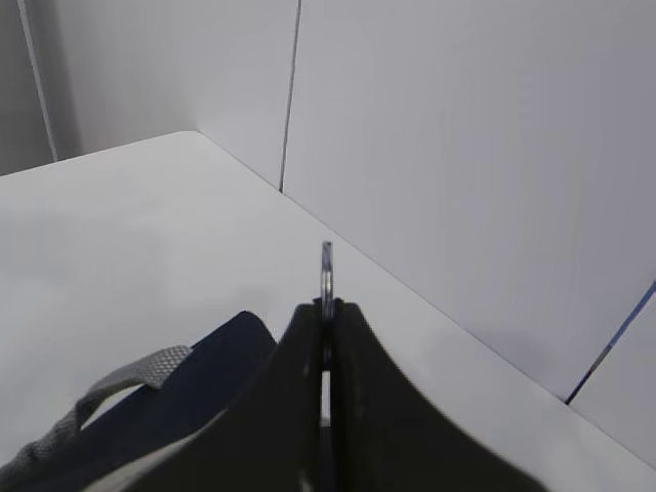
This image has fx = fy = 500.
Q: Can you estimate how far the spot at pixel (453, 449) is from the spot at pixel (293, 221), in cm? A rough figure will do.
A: 58 centimetres
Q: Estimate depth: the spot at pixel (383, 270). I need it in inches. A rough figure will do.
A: 23 inches
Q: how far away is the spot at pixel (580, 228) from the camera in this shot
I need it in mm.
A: 397 millimetres
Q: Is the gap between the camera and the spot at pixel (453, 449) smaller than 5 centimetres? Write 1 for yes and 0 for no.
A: 0
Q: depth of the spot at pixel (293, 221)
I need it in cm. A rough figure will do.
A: 64 centimetres
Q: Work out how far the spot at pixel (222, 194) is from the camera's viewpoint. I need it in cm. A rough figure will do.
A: 68 centimetres
